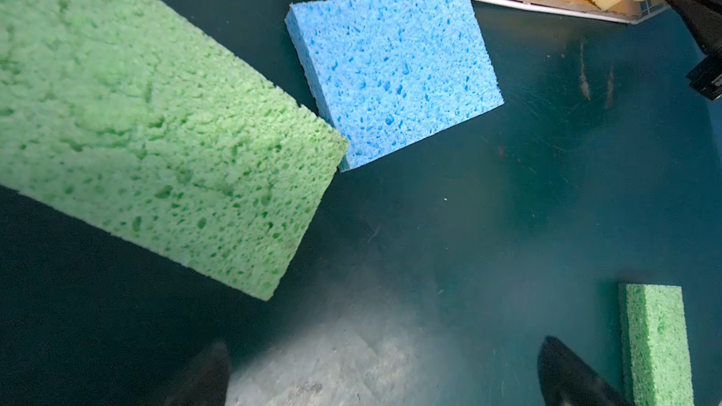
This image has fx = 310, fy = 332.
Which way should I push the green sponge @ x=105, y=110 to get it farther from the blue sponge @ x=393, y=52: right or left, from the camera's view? left
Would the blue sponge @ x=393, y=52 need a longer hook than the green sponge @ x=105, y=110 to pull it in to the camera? yes
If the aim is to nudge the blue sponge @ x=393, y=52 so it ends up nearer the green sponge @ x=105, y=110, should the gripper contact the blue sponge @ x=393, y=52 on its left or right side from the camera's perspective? right
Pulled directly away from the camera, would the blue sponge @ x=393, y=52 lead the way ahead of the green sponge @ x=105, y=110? yes
